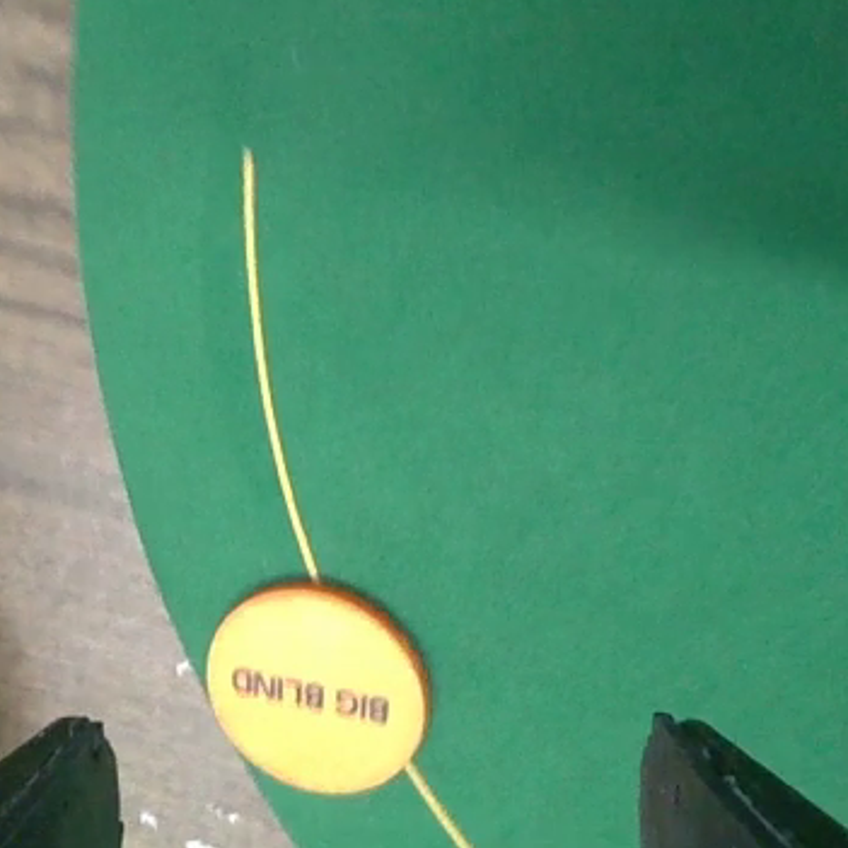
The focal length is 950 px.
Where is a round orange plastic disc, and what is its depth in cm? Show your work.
Pixel: (317, 684)
Edges: (215, 636), (422, 740)
Size in the image = sqrt((422 - 215)**2 + (740 - 636)**2) = 232 px
Real size ~ 4.8 cm
Depth = focal length * real size / size in the image = 950 * 4.8 / 232 = 19.7 cm
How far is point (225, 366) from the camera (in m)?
0.185
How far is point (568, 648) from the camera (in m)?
0.183
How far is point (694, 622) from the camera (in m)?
0.174
